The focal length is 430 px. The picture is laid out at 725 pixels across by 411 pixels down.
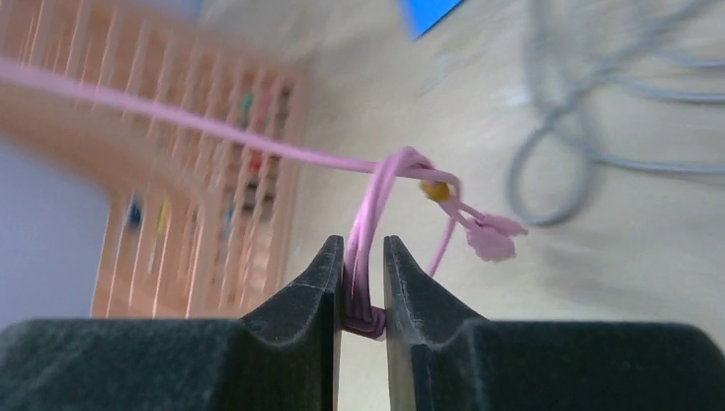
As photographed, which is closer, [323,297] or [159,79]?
[323,297]

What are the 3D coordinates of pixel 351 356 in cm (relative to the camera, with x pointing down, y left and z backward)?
(11.9, 0.9, -34.1)

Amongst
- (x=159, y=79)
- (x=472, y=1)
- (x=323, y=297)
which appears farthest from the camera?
(x=159, y=79)

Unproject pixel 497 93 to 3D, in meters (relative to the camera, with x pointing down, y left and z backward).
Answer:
(-0.075, -0.090, -0.283)

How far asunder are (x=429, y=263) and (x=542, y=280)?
7.9 centimetres

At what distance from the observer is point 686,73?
20.6cm

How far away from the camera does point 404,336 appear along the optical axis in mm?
68

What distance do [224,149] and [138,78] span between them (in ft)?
0.290

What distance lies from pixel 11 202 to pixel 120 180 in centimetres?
26.8

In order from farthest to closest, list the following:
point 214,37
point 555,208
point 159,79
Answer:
point 214,37 → point 159,79 → point 555,208

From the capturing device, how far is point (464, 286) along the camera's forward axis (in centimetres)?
27.8

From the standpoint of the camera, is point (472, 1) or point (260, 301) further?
point (260, 301)

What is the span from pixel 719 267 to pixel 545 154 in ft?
0.332

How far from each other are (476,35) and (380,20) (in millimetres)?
111

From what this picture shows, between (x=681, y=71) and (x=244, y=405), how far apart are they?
0.833ft

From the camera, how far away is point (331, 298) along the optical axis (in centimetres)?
9.3

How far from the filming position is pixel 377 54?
0.377 m

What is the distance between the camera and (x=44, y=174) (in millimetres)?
671

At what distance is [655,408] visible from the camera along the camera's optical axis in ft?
0.098

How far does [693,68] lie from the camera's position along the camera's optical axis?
204 millimetres

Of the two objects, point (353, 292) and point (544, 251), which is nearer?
point (353, 292)

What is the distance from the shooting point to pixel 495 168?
0.275 metres

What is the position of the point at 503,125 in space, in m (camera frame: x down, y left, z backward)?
(-0.052, -0.091, -0.276)
